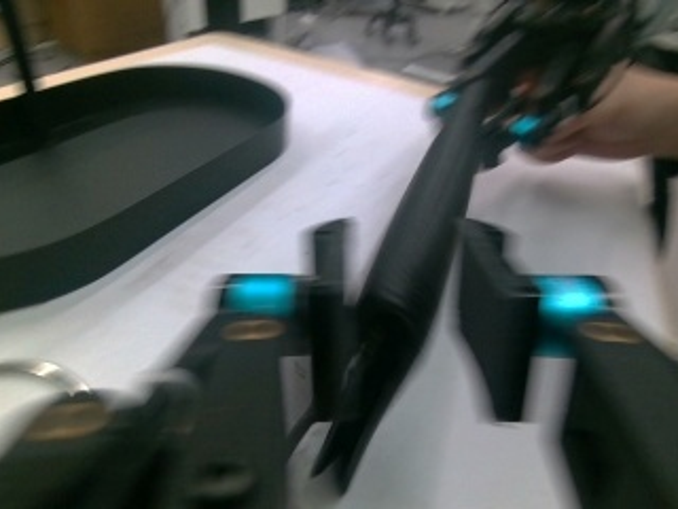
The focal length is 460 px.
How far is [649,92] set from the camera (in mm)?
293

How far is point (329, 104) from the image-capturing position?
45.4cm

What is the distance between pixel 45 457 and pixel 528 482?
0.555ft

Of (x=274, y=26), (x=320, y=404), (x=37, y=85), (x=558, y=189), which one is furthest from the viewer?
(x=274, y=26)

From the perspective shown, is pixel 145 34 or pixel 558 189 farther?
pixel 145 34

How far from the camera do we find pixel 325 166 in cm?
35.2

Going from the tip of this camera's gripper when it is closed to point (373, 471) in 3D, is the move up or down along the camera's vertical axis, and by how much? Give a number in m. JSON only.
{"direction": "down", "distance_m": 0.073}

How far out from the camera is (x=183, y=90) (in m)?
0.416

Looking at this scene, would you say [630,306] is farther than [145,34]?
No

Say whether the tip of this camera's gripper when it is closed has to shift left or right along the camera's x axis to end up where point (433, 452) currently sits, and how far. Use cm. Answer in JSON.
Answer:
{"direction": "right", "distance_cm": 2.1}

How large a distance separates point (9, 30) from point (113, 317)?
0.673 ft

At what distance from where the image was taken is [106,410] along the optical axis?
59 mm

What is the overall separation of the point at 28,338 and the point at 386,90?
42.0 cm

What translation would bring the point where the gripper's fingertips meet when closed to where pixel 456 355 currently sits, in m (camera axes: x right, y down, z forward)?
(0.040, 0.040, 0.103)

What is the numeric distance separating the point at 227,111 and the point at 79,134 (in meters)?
0.119

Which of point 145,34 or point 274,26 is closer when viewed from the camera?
point 145,34

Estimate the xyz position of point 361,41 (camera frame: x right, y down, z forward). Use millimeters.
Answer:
(155, -1452, 3124)

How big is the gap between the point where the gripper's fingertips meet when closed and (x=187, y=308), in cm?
14.4

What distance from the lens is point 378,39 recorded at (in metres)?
3.220

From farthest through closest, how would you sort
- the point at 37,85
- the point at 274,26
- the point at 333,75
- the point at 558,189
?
the point at 274,26 → the point at 333,75 → the point at 558,189 → the point at 37,85

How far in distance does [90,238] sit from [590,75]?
27.2cm

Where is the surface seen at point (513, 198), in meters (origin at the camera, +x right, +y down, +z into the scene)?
(0.132, -0.042, 0.340)

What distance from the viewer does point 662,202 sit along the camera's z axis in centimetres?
38.2

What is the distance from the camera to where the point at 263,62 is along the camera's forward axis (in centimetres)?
54.5

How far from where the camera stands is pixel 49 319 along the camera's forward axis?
0.213 metres

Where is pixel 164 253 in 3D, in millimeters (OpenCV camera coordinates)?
(-95, -1, 255)

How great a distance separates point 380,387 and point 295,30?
3.397 metres
